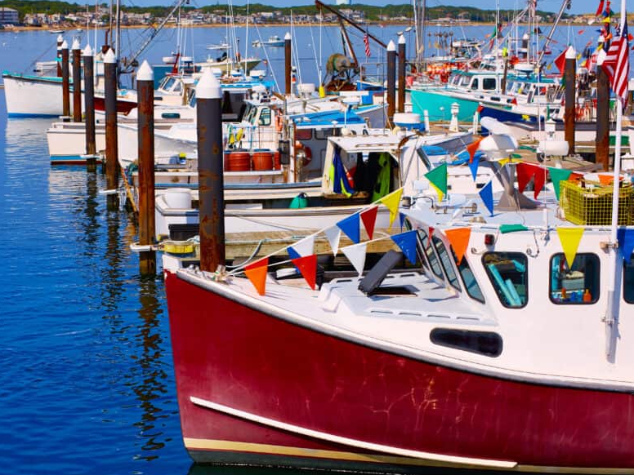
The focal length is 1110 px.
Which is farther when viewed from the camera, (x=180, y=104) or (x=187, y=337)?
(x=180, y=104)

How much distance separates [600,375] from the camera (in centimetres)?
1228

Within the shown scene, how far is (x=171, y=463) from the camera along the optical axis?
1413 cm

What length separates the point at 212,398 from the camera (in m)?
12.8

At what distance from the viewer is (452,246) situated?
12.4 m

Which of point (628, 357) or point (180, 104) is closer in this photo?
point (628, 357)

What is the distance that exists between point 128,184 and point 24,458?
15.4 meters

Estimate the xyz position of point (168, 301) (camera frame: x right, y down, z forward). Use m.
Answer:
(-1.69, 0.73, 12.65)

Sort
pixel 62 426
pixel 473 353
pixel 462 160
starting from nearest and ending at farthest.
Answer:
pixel 473 353, pixel 62 426, pixel 462 160

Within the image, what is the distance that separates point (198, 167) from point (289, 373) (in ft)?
9.42

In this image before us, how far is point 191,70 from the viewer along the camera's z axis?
57976 mm

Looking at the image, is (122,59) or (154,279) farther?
(122,59)

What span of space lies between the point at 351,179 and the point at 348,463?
10.2m

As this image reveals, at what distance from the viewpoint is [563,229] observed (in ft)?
39.4

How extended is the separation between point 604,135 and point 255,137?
9477mm

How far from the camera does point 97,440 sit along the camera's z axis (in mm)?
14885

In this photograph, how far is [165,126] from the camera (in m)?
38.9

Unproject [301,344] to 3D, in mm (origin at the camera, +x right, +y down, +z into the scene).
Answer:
(-177, 1183, 12315)

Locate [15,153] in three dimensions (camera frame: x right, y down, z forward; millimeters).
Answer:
(-12461, -3457, 45822)

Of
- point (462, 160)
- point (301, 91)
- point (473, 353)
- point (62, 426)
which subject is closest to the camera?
point (473, 353)

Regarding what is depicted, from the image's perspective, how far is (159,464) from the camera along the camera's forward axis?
14083 millimetres

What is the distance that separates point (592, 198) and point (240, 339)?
4242mm

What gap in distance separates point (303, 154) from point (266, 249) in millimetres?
7821
